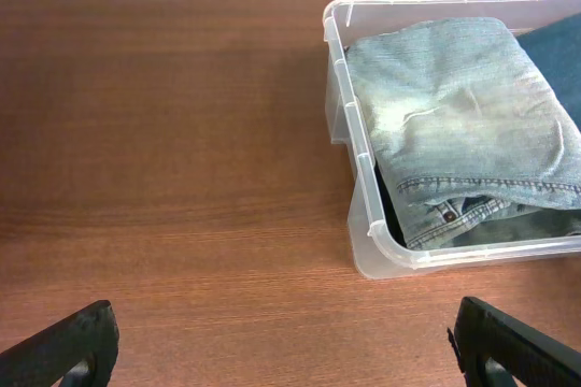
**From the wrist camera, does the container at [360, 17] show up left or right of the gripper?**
From what I can see, right.

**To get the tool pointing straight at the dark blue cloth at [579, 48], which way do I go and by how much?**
Needs 0.306 meters to the right and 0.050 meters up to point at the dark blue cloth.

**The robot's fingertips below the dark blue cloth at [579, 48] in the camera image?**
Yes.

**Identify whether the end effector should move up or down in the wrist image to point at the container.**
The answer is up.

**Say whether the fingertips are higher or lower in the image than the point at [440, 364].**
In the image, the fingertips appear higher than the point at [440, 364].

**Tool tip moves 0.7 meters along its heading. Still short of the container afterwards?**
no

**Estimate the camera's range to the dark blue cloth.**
The depth is 0.365 meters.

